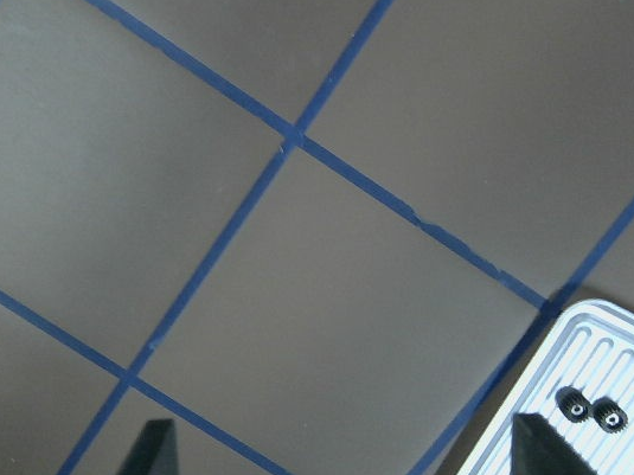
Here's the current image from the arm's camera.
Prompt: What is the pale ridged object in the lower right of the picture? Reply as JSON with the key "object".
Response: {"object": "tray"}

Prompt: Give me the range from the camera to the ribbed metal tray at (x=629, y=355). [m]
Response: 0.397 meters

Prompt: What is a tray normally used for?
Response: Holding or carrying things

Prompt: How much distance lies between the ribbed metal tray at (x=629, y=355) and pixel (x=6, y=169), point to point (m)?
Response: 0.468 meters

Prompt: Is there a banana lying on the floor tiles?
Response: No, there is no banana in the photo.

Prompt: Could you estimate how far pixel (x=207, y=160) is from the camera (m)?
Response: 0.386 meters

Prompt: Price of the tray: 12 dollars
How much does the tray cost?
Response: 12 dollars

